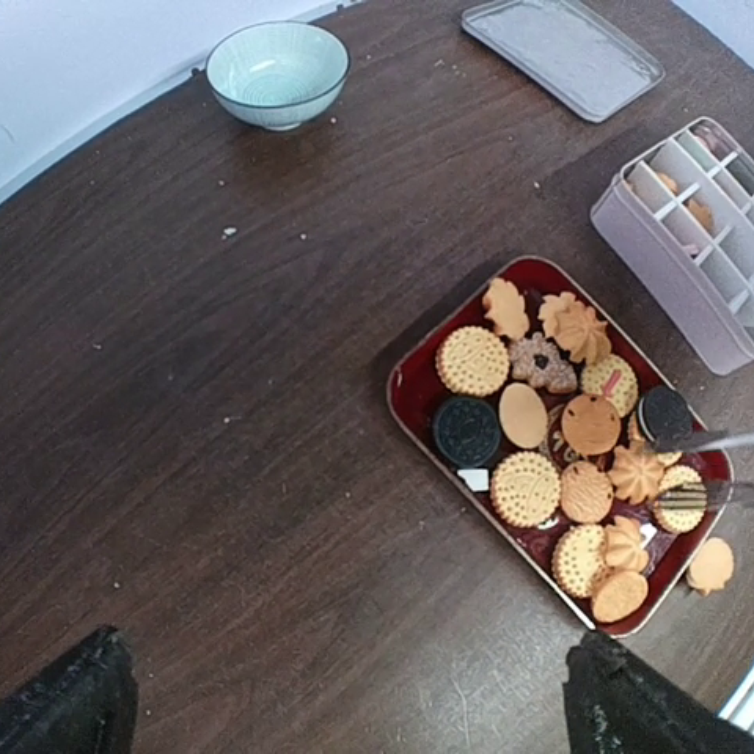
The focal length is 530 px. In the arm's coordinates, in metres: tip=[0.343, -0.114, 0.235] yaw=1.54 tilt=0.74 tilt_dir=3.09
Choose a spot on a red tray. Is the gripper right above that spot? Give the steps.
Red tray: pixel (417, 391)
Going straight down, the gripper lands at: (342, 593)
Error right in the picture: about 0.047 m
Error up in the picture: about 0.128 m
Picture right, in the arm's axes = (cos(yaw), sin(yaw)) = (cos(1.54), sin(1.54)) = (0.031, 1.000)
Picture up, in the arm's axes = (-sin(yaw), cos(yaw)) = (-1.000, 0.031)
Move = error right * picture right + error up * picture up = 0.047 * (0.031, 1.000) + 0.128 * (-1.000, 0.031) = (-0.127, 0.051) m
Target = tip + move = (0.343, -0.114) + (-0.127, 0.051) = (0.216, -0.063) m
Length of the move = sqrt((-0.127)^2 + 0.051^2) = 0.137 m
Lined up (within 0.02 m)? 0.137 >= 0.02, so no
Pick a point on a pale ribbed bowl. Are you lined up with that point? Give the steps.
Pale ribbed bowl: pixel (277, 74)
Going straight down, the gripper lands at: (342, 593)
Error right in the picture: about -0.058 m
Error up in the picture: about 0.396 m
Picture right, in the arm's axes = (cos(yaw), sin(yaw)) = (cos(1.54), sin(1.54)) = (0.031, 1.000)
Picture up, in the arm's axes = (-sin(yaw), cos(yaw)) = (-1.000, 0.031)
Move = error right * picture right + error up * picture up = -0.058 * (0.031, 1.000) + 0.396 * (-1.000, 0.031) = (-0.398, -0.046) m
Target = tip + move = (0.343, -0.114) + (-0.398, -0.046) = (-0.055, -0.160) m
Length of the move = sqrt((-0.398)^2 + (-0.046)^2) = 0.401 m
Lined up (within 0.02 m)? 0.401 >= 0.02, so no
